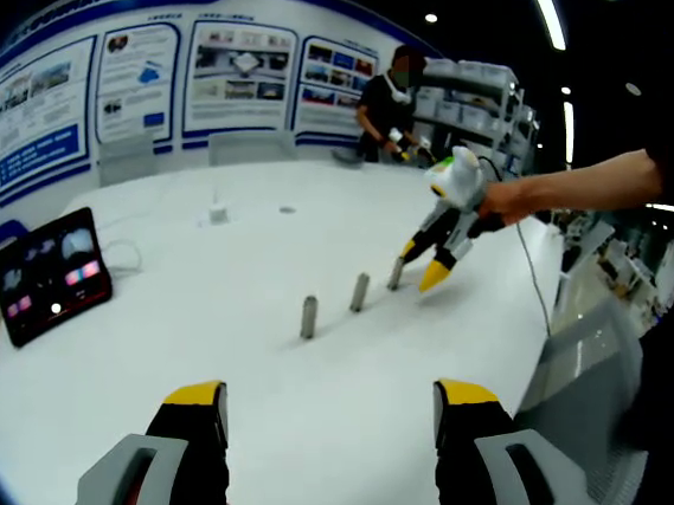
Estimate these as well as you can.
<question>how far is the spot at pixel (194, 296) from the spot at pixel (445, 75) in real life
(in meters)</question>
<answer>about 2.820 m</answer>
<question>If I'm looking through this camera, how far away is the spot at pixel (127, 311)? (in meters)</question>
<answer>about 0.242 m</answer>
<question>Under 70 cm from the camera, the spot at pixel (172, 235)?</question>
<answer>yes</answer>
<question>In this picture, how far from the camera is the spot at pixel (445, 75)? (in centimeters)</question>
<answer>about 192.4 cm</answer>
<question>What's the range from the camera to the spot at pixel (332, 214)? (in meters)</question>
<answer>about 0.612 m</answer>
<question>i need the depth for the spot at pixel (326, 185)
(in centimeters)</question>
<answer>about 84.6 cm</answer>
